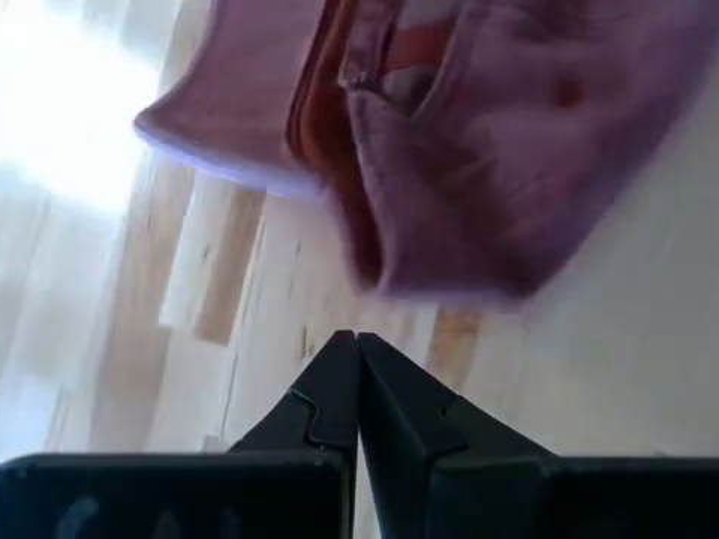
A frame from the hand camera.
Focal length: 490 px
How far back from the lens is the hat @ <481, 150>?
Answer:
roughly 0.184 m
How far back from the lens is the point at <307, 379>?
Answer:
roughly 0.079 m
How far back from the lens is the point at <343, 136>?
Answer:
roughly 0.198 m
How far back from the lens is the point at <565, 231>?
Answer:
roughly 0.175 m
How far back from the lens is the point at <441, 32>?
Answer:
roughly 0.196 m
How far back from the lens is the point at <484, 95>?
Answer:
roughly 0.188 m
